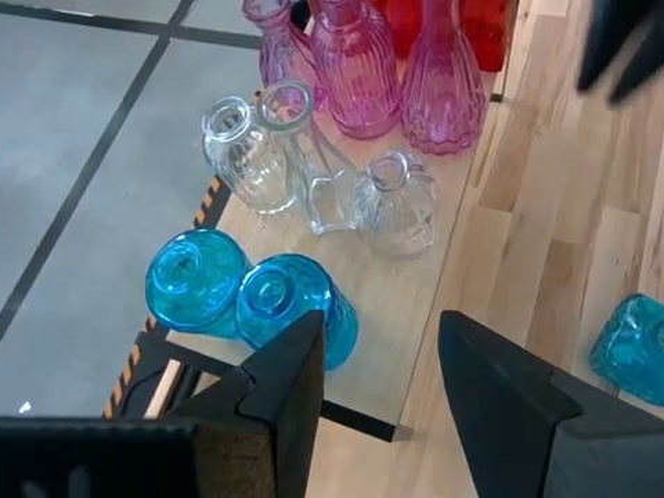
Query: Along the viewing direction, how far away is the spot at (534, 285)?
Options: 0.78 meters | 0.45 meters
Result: 0.45 meters
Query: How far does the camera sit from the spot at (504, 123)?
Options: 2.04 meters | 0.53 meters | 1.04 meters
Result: 0.53 meters
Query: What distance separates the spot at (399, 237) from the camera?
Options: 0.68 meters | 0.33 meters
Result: 0.33 meters
